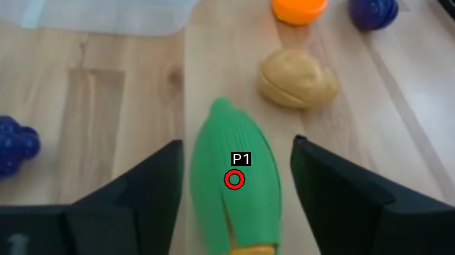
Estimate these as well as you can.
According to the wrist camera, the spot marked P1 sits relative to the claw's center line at 24 millimetres down.
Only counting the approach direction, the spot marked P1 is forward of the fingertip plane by 15 millimetres.
